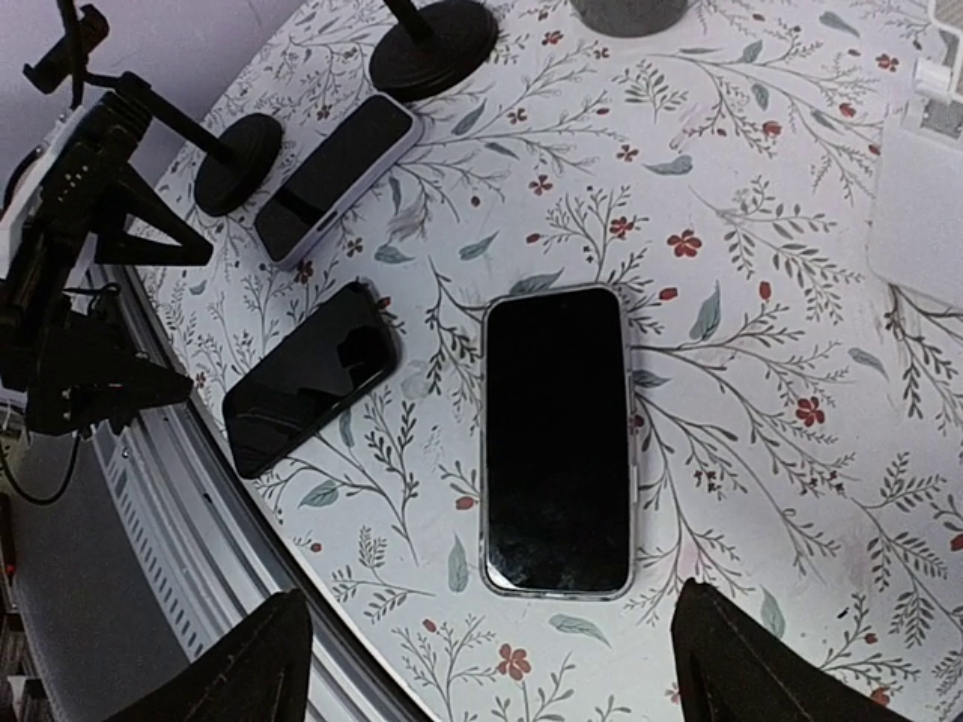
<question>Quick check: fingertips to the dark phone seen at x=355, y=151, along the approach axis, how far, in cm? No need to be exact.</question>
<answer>about 32 centimetres</answer>
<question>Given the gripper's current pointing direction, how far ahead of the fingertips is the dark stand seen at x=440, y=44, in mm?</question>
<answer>about 352 millimetres</answer>
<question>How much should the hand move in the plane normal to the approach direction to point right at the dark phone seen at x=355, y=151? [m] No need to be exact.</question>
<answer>0.09 metres left, 0.08 metres up</answer>
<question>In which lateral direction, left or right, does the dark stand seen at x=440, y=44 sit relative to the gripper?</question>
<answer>left</answer>
